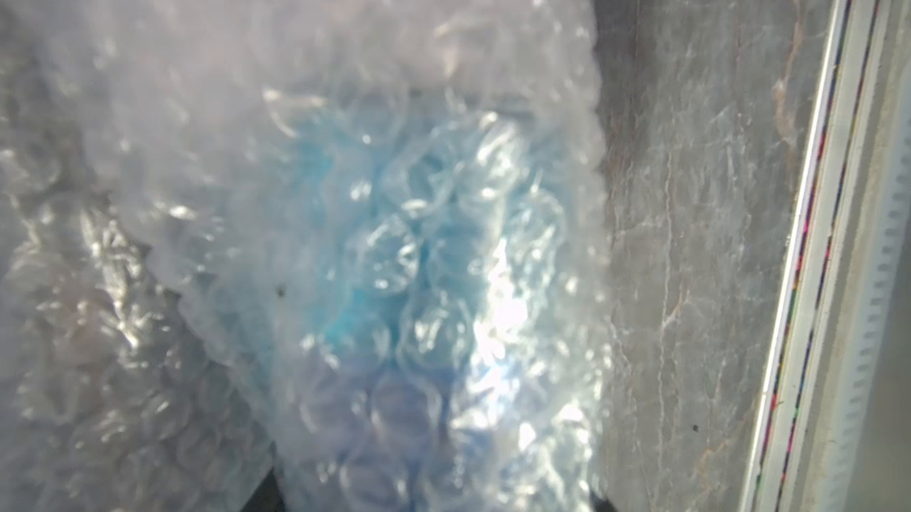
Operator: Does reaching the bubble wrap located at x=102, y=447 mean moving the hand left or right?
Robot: left
